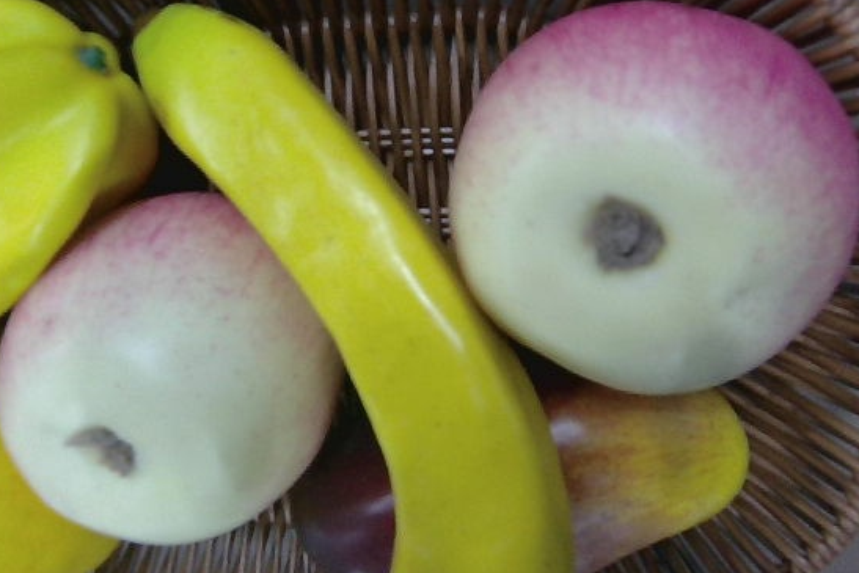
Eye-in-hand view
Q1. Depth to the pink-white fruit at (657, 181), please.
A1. 12.2 centimeters.

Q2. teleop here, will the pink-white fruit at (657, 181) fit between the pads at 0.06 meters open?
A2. No.

